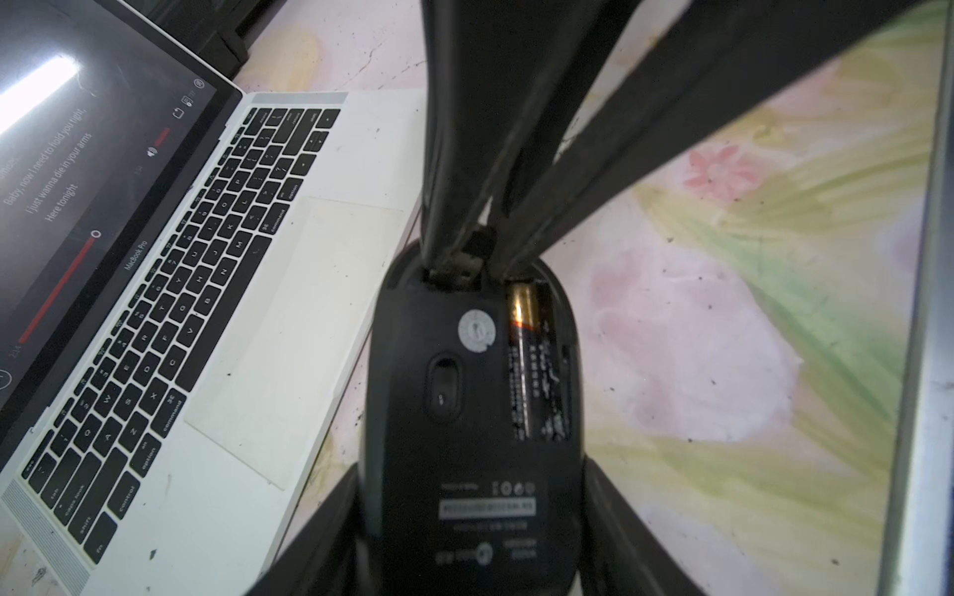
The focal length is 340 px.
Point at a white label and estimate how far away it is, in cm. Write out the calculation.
Location: (492, 507)
Opposite edges: (438, 509), (535, 507)
Size in pixels = sqrt((535 - 438)^2 + (509 - 507)^2) = 97 px
Physical size: about 2.3 cm
Depth = focal length * physical size / size in pixels = 340 * 2.3 / 97 = 8.1 cm
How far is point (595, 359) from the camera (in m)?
0.136
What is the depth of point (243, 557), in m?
0.143
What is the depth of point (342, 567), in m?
0.078
